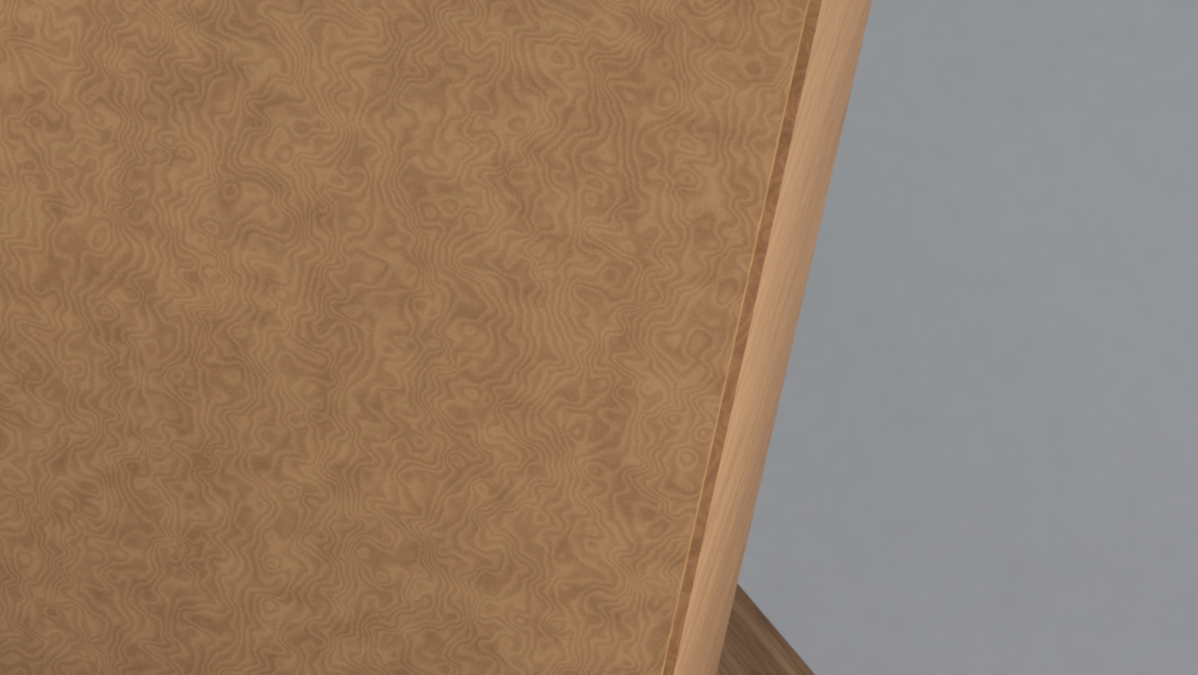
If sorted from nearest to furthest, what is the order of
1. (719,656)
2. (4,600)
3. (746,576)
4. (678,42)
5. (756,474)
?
1. (678,42)
2. (4,600)
3. (756,474)
4. (719,656)
5. (746,576)

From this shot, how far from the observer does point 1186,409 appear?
3228 mm

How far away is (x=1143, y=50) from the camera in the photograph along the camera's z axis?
3.634 meters

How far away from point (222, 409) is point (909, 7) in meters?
2.485

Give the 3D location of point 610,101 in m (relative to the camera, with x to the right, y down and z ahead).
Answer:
(0.003, -0.069, 1.099)

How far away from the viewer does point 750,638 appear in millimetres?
1739

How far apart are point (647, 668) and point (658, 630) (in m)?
0.018

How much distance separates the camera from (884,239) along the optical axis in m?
3.349

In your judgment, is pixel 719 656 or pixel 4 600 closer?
pixel 4 600

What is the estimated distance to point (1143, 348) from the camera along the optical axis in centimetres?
328.3

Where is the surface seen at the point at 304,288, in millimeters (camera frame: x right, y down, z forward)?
(-92, -15, 1170)

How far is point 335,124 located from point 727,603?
46.4 centimetres

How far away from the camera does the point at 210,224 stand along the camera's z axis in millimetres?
1163

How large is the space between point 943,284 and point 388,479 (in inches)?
84.05

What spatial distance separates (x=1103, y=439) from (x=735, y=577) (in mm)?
1676

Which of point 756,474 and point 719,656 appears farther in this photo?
point 719,656

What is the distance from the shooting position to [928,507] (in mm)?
3083

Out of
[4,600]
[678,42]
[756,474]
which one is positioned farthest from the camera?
[756,474]

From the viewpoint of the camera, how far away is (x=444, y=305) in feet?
3.809

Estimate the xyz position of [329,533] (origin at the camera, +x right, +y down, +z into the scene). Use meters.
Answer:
(-0.088, 0.064, 1.232)

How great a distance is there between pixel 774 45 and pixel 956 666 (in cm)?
191.6

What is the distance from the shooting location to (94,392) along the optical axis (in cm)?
121.8

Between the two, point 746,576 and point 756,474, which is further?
point 746,576
